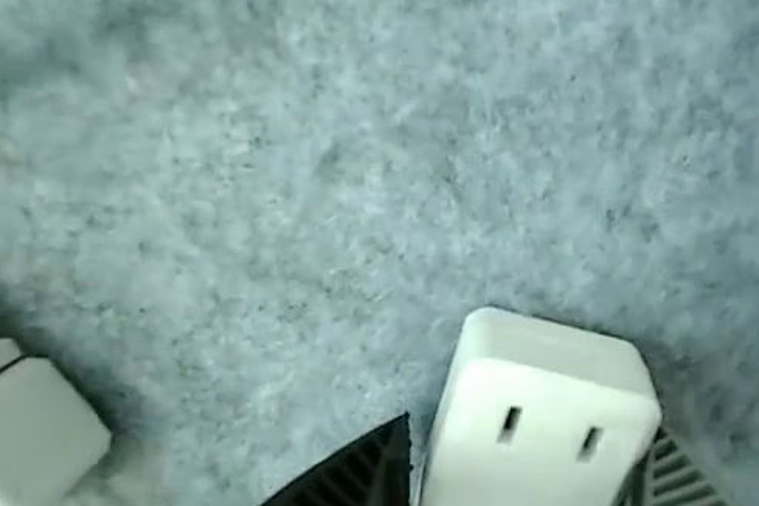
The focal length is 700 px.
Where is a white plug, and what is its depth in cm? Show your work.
Pixel: (547, 418)
Edges: (431, 448), (616, 495)
Size in the image = sqrt((616 - 431)^2 + (495 - 448)^2) = 191 px
Real size ≈ 2.9 cm
Depth = focal length * real size / size in the image = 700 * 2.9 / 191 = 10.6 cm
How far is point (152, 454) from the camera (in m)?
0.13
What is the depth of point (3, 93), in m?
0.10
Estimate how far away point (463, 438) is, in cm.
10.3
